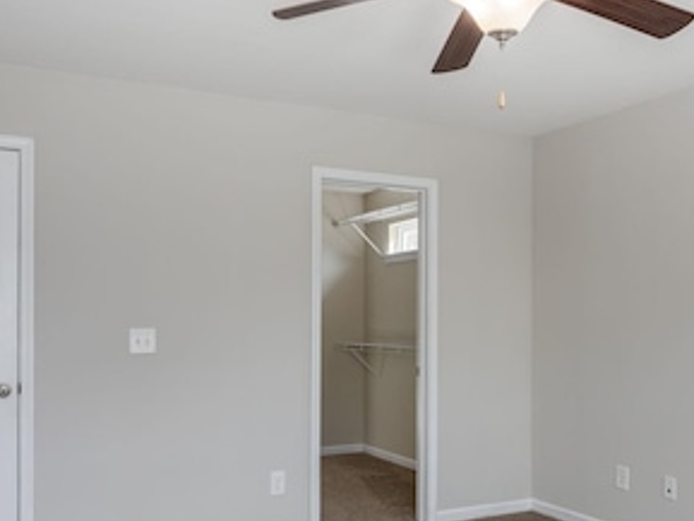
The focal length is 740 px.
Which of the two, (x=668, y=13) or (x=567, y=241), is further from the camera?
(x=567, y=241)

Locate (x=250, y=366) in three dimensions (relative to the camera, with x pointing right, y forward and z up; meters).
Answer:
(-0.51, 3.90, -0.57)

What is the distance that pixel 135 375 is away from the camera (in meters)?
3.61

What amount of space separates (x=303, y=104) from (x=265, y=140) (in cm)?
30

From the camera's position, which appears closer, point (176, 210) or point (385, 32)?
point (385, 32)

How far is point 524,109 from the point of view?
167 inches

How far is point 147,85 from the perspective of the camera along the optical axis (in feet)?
12.4

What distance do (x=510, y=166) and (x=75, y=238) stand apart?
270 cm

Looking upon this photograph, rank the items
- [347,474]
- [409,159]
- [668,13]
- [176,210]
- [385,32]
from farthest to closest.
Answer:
[347,474] → [409,159] → [176,210] → [385,32] → [668,13]

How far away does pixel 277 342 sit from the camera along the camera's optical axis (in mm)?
3976

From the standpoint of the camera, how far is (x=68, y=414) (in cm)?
343

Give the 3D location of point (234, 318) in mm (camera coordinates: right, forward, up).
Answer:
(-595, 3870, -314)

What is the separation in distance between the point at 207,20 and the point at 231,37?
0.18m

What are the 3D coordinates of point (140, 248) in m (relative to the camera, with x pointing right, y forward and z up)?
(-1.02, 3.67, 0.05)

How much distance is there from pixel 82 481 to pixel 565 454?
281 centimetres

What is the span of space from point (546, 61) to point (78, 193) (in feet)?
7.37

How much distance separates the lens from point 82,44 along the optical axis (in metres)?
3.26

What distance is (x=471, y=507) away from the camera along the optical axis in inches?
175

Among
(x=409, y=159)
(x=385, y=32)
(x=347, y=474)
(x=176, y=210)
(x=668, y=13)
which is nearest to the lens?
(x=668, y=13)

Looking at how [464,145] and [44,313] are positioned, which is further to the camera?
[464,145]

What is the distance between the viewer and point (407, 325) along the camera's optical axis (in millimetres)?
6270

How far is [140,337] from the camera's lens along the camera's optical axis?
3626 millimetres

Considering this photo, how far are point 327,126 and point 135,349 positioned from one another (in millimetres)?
1618
